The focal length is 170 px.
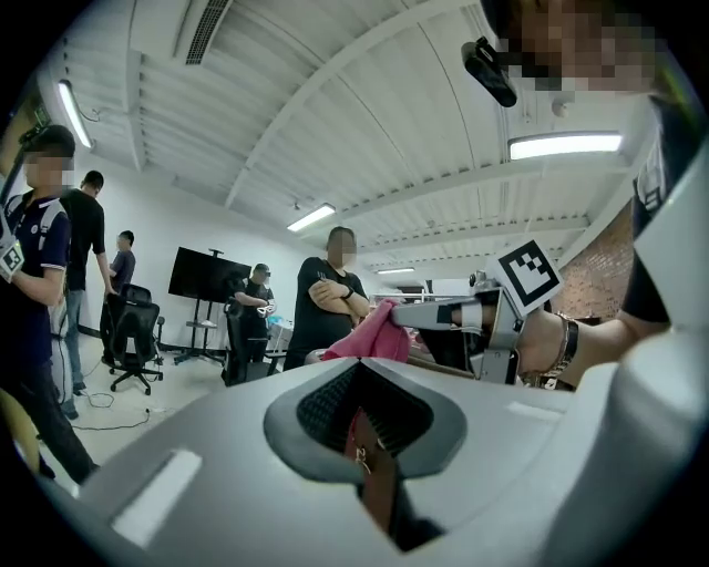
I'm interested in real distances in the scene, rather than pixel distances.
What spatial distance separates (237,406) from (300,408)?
25 millimetres

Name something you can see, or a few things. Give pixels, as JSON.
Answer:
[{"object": "cloth", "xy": [377, 337]}]

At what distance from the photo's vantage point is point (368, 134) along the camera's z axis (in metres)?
1.676

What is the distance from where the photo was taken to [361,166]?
2.172m

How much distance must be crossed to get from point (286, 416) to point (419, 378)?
0.060 meters

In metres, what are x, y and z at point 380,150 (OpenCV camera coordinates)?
(0.318, -1.660, 1.875)

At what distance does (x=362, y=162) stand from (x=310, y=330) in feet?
7.501

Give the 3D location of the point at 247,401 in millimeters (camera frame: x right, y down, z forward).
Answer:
(-42, 49, 49)

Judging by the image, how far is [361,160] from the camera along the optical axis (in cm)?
206.3

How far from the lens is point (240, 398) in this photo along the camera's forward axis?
51 mm

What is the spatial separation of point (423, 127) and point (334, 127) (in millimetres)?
1061

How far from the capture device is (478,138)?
54.75 inches

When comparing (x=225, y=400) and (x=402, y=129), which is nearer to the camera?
(x=225, y=400)

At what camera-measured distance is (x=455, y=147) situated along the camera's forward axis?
160.4 centimetres

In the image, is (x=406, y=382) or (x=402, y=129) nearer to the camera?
(x=406, y=382)

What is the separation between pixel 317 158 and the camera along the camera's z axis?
2.094 meters

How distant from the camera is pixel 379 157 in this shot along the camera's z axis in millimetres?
1989

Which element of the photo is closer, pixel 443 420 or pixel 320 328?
pixel 443 420
